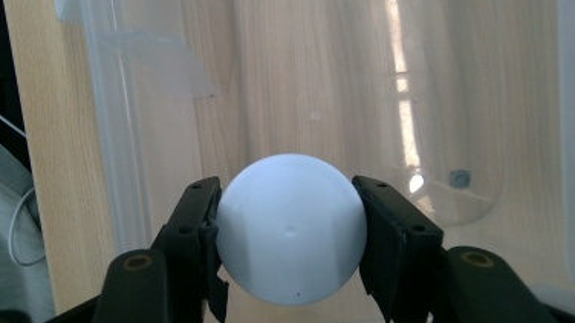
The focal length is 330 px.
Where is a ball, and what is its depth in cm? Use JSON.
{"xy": [286, 238], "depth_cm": 8.4}
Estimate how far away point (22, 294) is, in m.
0.25
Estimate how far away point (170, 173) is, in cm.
19.3
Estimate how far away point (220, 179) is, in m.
0.19
